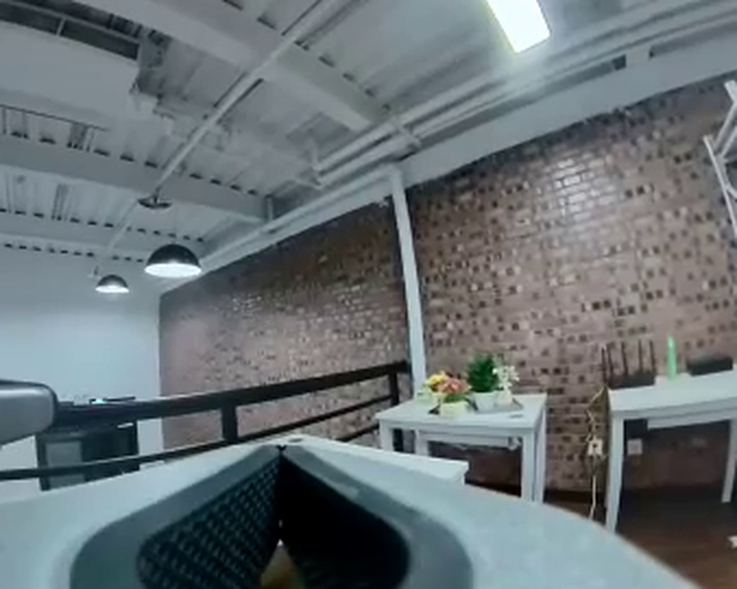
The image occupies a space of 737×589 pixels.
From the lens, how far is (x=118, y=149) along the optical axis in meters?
2.193

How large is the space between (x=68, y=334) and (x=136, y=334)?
1243 mm

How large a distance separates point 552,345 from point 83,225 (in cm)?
533.2

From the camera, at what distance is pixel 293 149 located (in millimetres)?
2639

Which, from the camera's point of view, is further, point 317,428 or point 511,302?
point 317,428

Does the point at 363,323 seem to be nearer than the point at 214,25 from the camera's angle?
No

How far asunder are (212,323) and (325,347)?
230.0 centimetres

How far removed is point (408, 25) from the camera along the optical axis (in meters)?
1.721

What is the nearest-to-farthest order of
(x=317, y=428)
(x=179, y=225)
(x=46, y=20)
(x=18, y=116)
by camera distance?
(x=46, y=20) → (x=18, y=116) → (x=317, y=428) → (x=179, y=225)

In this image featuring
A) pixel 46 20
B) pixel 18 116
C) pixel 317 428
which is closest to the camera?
pixel 46 20

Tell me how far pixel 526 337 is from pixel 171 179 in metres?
3.301

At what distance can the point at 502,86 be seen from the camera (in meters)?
1.894

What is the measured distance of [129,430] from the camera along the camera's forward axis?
4.932 metres

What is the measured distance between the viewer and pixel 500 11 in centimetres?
111.9

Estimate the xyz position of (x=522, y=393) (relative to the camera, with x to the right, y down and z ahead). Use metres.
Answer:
(1.035, 0.651, 2.163)

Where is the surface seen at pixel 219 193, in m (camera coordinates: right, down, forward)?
(-1.570, -1.102, 3.169)

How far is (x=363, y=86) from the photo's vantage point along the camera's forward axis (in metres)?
2.230

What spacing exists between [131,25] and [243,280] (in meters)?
3.213

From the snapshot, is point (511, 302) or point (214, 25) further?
point (511, 302)

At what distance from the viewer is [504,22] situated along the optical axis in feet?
3.870

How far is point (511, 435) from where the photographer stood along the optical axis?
1.412 metres

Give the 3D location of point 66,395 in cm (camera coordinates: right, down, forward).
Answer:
(-488.4, 182.4, 389.6)

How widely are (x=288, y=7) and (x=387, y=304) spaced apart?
2246mm
